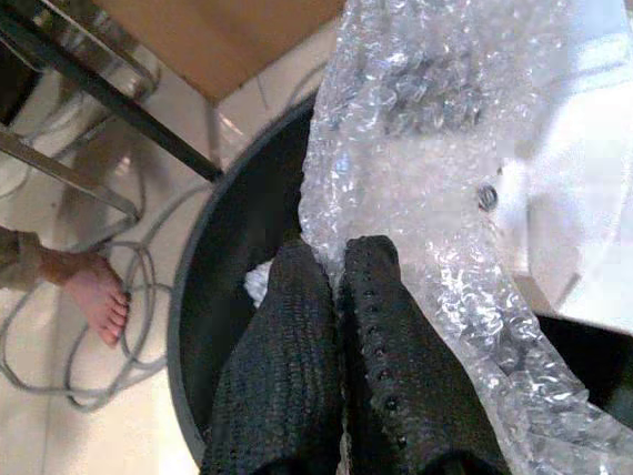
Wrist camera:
1. how far away is the bubble wrap seen at (x=444, y=129) from the surface at (x=484, y=266)
(in inches) Reply in plain English. If something is missing from the image, reply "not visible".
~1.8 inches
2. Ranking the surface at (x=157, y=244) and the surface at (x=322, y=414) by distance from the camera, which comes out farther? Reply in plain English.
Probably the surface at (x=157, y=244).
